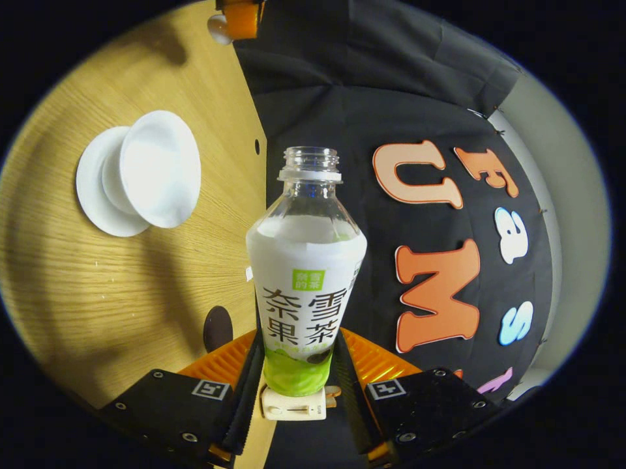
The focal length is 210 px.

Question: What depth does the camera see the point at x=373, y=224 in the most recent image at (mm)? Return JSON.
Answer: {"estimate_mm": 576}

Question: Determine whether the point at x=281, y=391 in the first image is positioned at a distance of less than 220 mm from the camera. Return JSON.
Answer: {"estimate": true}

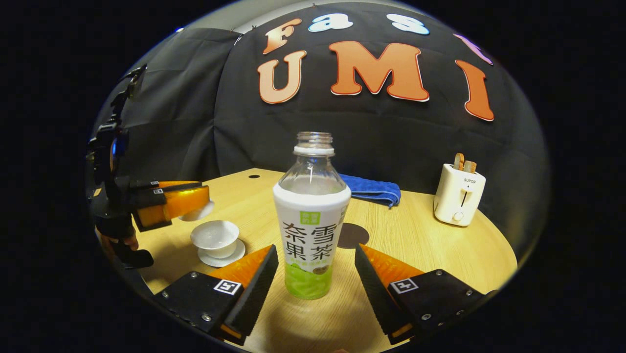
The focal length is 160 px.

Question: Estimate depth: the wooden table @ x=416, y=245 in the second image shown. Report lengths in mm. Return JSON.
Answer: {"estimate_mm": 238}

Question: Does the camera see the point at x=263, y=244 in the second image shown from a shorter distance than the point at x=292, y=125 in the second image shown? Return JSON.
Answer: {"estimate": true}

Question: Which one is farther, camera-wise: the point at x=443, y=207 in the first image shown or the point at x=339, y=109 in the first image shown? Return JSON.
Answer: {"estimate": "point at x=339, y=109 in the first image shown"}

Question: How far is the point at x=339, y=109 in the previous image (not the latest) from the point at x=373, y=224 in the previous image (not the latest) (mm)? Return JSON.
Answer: {"estimate_mm": 541}

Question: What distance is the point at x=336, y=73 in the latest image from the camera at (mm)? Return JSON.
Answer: {"estimate_mm": 445}

